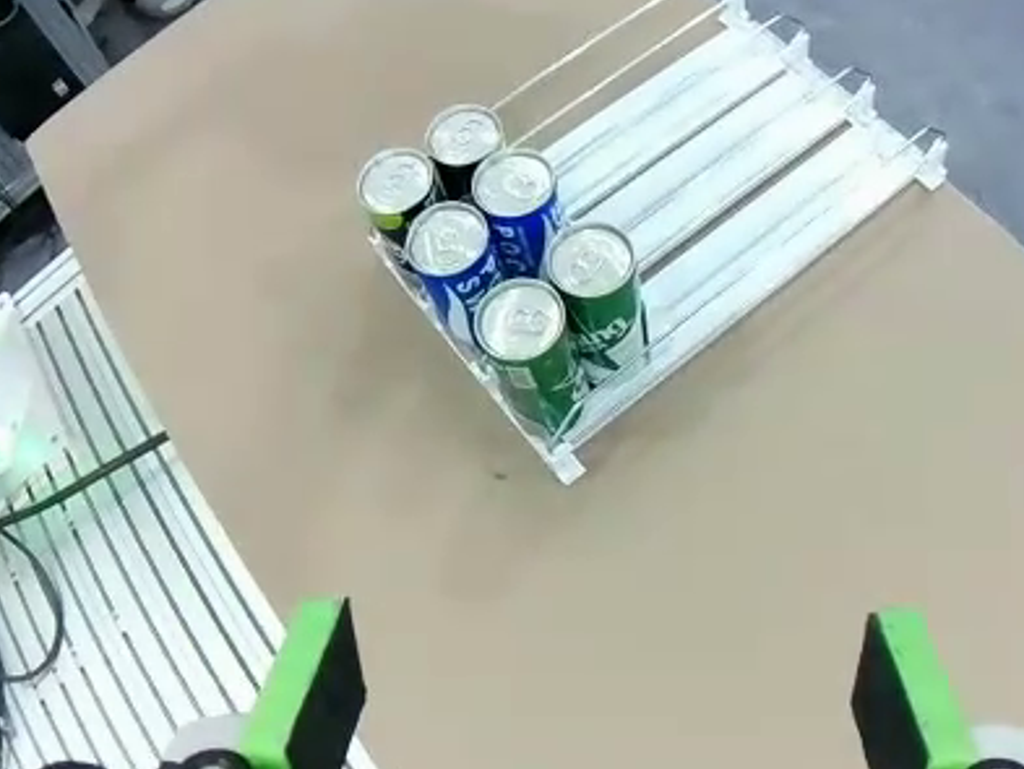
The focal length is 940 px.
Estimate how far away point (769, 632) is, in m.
0.574
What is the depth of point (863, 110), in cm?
71.9
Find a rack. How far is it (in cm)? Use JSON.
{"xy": [736, 160], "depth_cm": 71.6}
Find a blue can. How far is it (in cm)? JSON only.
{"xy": [452, 251], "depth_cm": 55.0}
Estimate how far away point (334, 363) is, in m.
0.691
